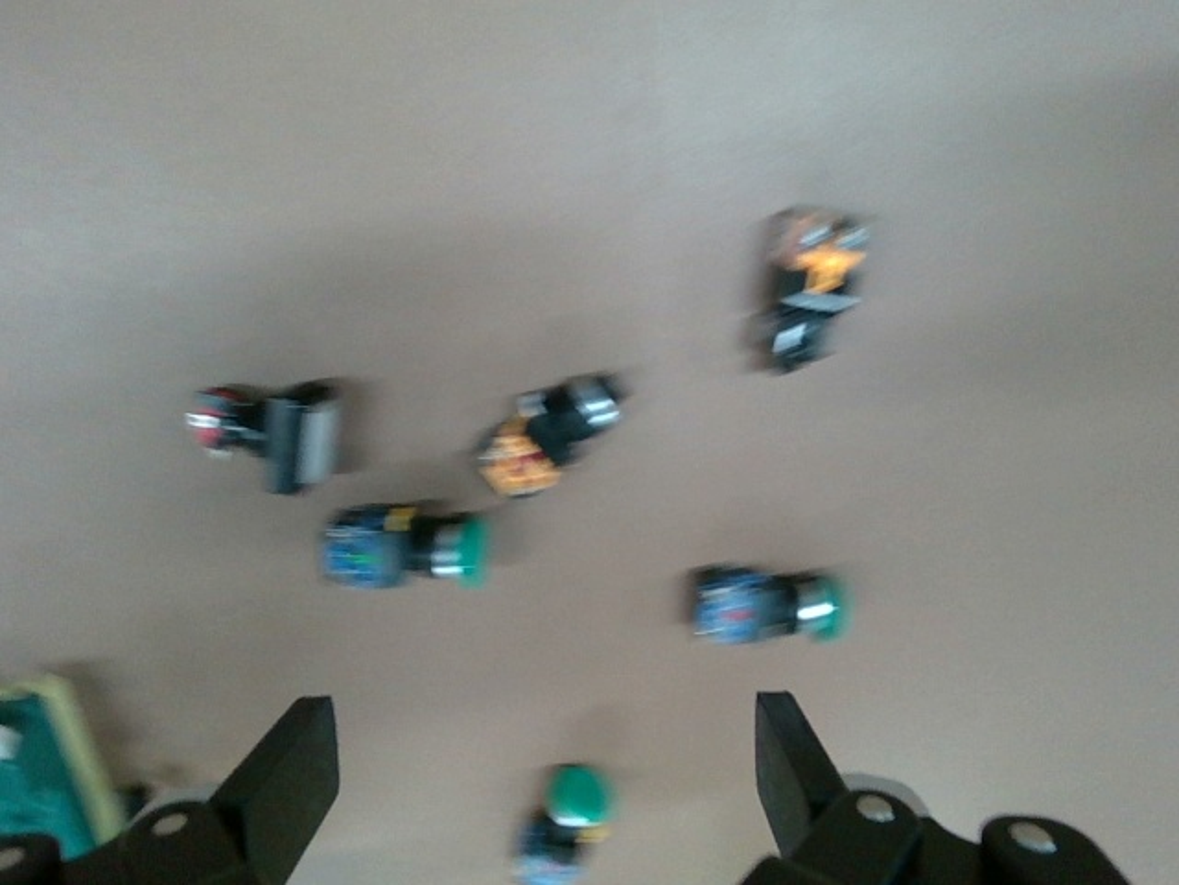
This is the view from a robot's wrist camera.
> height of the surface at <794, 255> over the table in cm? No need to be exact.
2 centimeters
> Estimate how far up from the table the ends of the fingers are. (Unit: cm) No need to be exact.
22 centimeters
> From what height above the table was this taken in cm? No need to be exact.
35 centimeters
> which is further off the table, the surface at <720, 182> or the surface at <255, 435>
The surface at <255, 435>
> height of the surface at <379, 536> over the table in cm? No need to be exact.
3 centimeters
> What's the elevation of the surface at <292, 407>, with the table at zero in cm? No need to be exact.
3 centimeters
